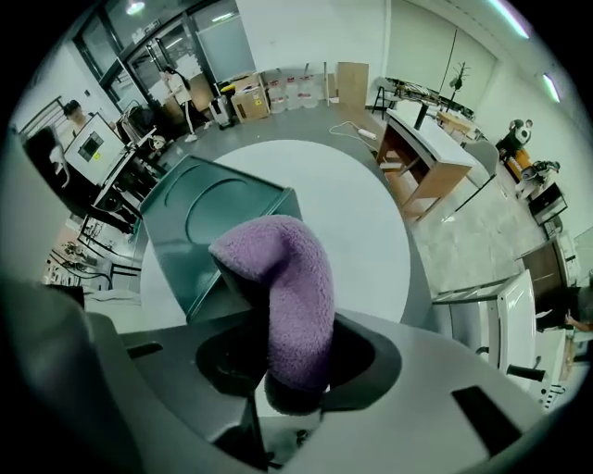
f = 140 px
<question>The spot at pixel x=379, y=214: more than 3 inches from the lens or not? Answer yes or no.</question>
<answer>yes</answer>
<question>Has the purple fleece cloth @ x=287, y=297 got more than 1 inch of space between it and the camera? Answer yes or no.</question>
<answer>yes</answer>
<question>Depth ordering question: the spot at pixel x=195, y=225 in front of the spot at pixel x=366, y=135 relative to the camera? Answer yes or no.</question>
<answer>yes</answer>
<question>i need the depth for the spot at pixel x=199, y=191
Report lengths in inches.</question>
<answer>6.0 inches</answer>
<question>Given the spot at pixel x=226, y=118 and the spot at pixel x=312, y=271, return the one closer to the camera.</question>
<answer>the spot at pixel x=312, y=271</answer>
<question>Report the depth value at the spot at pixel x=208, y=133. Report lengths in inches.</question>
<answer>77.9 inches</answer>
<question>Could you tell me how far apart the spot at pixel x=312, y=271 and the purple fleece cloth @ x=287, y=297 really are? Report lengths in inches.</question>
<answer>0.8 inches</answer>
